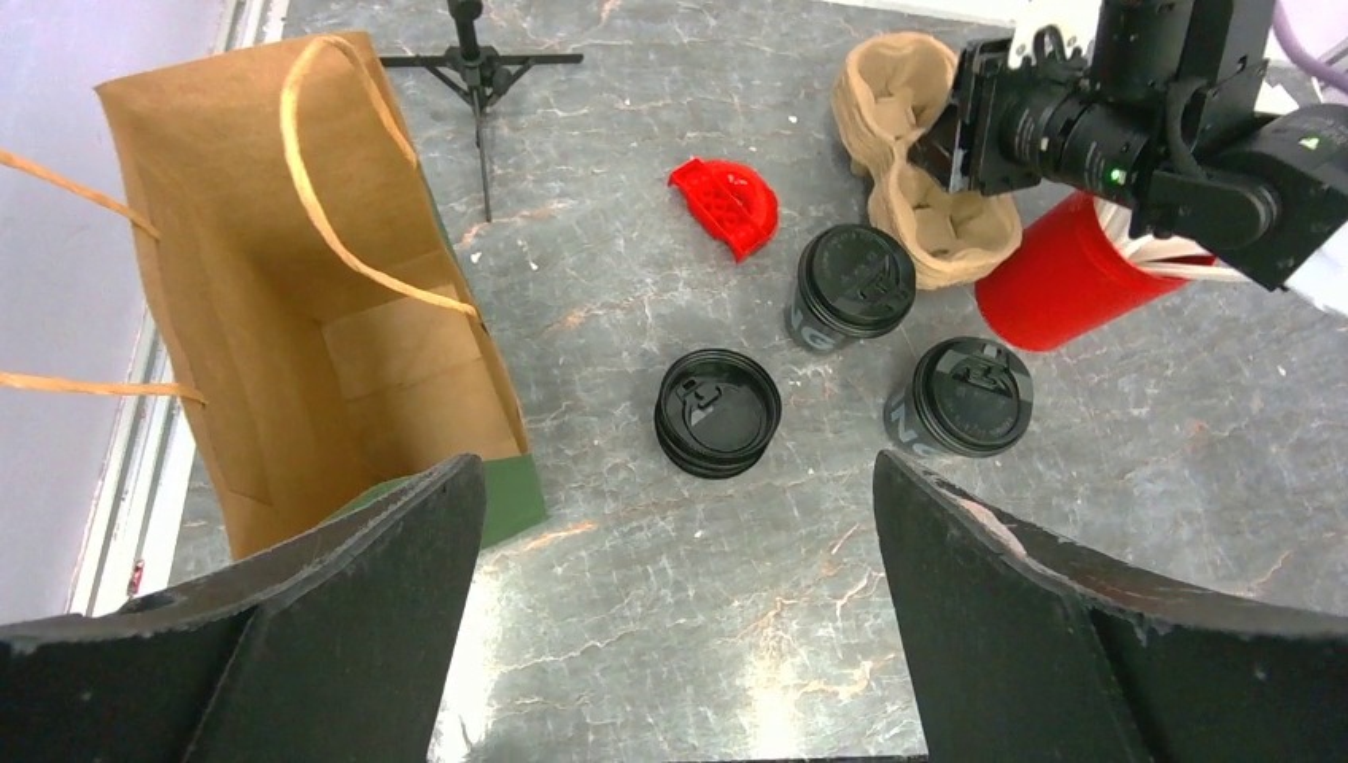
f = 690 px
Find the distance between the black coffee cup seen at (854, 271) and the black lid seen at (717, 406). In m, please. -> around 0.142 metres
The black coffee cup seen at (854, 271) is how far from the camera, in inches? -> around 19.8 inches
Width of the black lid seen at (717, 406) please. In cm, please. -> around 9.1 centimetres
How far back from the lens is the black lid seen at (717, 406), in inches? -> around 20.6 inches
